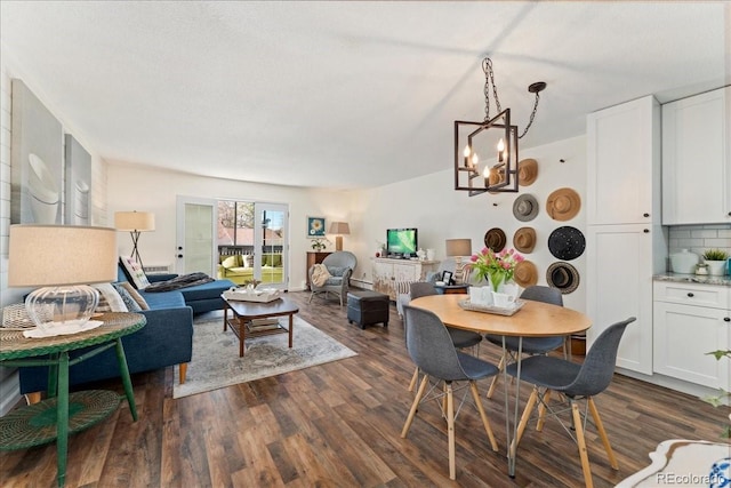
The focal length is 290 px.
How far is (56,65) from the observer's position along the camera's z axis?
2.12 metres

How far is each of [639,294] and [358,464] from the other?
9.04 ft

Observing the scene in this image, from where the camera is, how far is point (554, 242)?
3.66m

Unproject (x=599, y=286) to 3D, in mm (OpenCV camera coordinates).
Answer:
(2256, 408, 2803)

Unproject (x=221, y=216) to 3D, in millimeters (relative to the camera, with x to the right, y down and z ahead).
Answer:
(-3318, -629, 6664)

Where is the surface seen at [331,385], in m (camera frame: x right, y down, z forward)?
(-0.28, 1.18, 2.43)

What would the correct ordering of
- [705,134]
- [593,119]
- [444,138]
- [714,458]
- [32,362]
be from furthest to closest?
[444,138], [593,119], [705,134], [32,362], [714,458]

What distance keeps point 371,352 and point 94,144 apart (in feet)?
14.7

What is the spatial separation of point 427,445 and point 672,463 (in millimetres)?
1296

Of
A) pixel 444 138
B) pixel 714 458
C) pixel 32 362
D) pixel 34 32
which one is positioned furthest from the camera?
pixel 444 138

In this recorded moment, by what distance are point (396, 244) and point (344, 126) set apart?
10.1 feet

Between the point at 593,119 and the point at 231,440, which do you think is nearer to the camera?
the point at 231,440

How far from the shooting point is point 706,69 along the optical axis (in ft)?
6.93

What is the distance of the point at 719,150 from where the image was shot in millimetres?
2342

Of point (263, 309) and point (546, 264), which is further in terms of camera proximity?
point (546, 264)

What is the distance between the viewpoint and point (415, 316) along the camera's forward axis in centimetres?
159

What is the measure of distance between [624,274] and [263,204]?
612cm

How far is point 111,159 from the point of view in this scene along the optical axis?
451cm

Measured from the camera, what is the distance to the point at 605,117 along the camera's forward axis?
2.76m

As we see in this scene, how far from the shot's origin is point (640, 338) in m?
2.55

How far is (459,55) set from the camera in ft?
6.38

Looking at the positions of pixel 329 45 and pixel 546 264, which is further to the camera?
pixel 546 264

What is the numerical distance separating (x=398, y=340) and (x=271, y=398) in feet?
5.72
